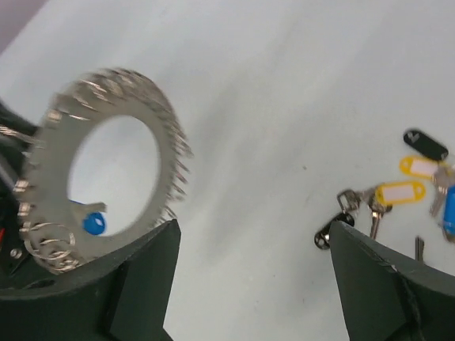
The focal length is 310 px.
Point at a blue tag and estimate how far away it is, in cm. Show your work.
Pixel: (93, 224)
Opposite edges: (94, 212), (94, 234)
Size in the image = 234 - 212 = 22 px
Real size ~ 1.5 cm
Distance from the camera = focal length * real size / size in the image = 310 * 1.5 / 22 = 21.1 cm
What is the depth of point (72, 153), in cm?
17.7
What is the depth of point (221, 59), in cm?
42.0
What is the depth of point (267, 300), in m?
0.333
